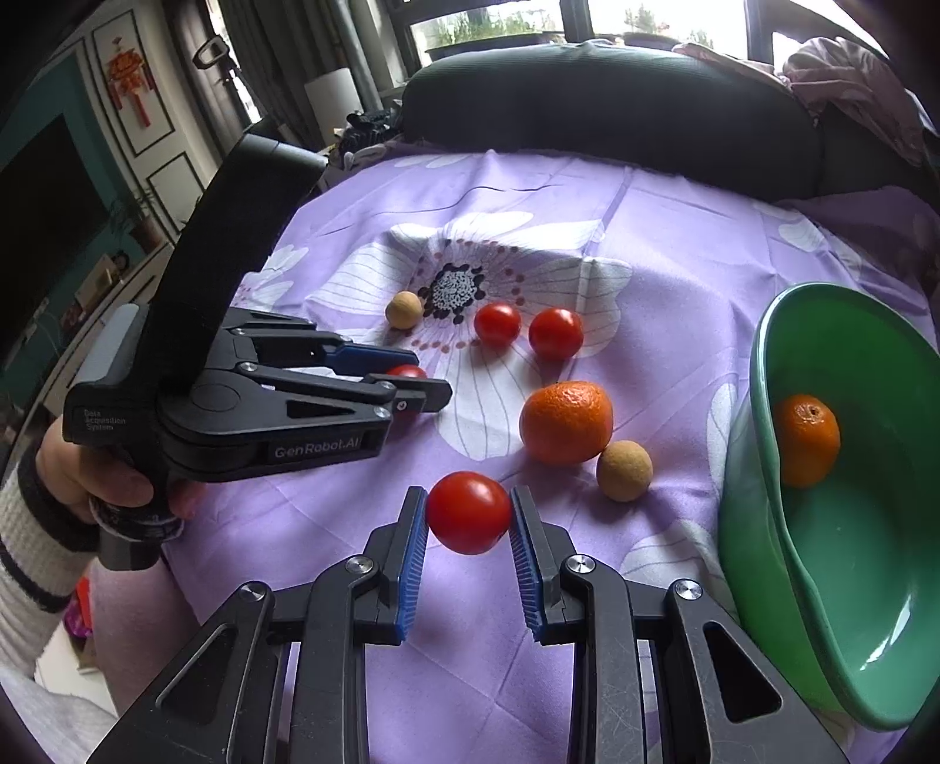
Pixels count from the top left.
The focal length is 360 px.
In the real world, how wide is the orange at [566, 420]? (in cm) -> Best guess: 4.1 cm.
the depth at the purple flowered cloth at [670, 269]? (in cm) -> Approximately 19.8 cm.
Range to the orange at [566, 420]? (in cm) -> Around 14.5 cm.
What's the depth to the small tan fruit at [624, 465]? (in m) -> It's about 0.140 m away.
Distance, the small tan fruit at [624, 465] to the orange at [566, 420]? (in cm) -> 3.2 cm
